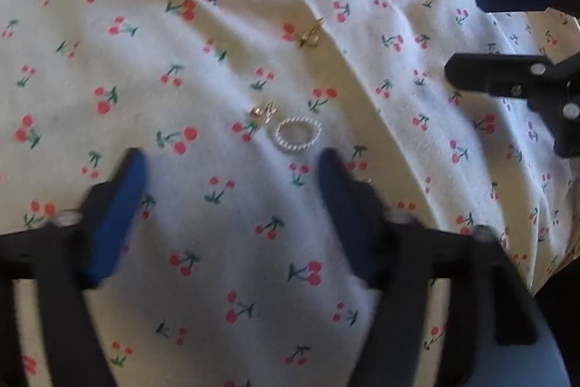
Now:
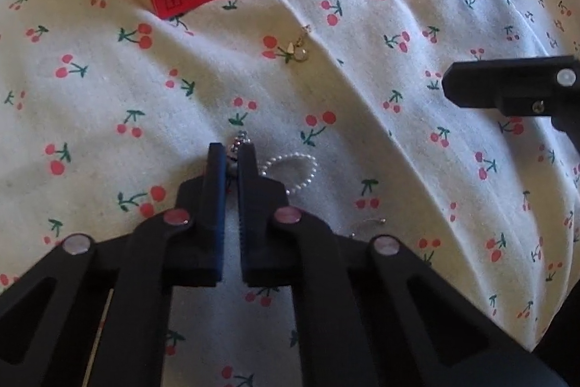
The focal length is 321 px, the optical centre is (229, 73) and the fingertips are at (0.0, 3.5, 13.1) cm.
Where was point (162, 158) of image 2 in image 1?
[196, 105]
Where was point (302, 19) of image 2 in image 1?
[317, 13]
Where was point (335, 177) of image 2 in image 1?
[333, 140]
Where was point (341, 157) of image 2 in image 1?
[339, 125]
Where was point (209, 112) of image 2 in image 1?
[236, 76]
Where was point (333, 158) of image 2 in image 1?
[332, 125]
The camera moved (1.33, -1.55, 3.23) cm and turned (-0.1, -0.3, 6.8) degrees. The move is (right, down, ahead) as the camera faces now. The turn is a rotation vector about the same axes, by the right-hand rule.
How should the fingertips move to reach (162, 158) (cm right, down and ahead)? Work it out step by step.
Same point in image 1: (196, 105)
Lens distortion: small
Without the rotation = (196, 105) rotated by (0.1, 0.3, -6.8) degrees = (202, 108)
Disparity in y = 108 - 158 = -50 px
Pixels from centre = 108 - 73 = 35 px
Depth = (focal length × move down - pixels from centre × move ahead) / disparity = (321 × (-1.55) - 35 × 3.23) / (-50) = (-497.55 - 113.05) / (-50) = -610.6 / (-50) = 12.2 cm
Right of the camera ≈ -2.7 cm
Down from the camera ≈ 3.4 cm
Offset = (right, down, depth) - fingertips = (-2.7, 3.4, 12.2) - (0.0, 3.5, 13.1) = (-2.7, -0.1, -0.9) cm
Between the fingers? maybe
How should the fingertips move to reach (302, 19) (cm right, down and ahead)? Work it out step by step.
Same point in image 1: (317, 13)
Lens distortion: small
Without the rotation = (317, 13) rotated by (0.1, 0.3, -6.8) degrees = (311, 2)
Disparity in y = 2 - 19 = -17 px
Pixels from centre = 2 - 73 = -71 px
Depth = (focal length × move down - pixels from centre × move ahead) / disparity = (321 × (-1.55) - (-71) × 3.23) / (-17) = (-497.55 - (-229.33)) / (-17) = -268.22 / (-17) = 15.8 cm
Right of the camera ≈ 3.7 cm
Down from the camera ≈ -2.8 cm
Offset = (right, down, depth) - fingertips = (3.7, -2.8, 15.8) - (0.0, 3.5, 13.1) = (3.7, -6.3, 2.7) cm
Between the fingers? no
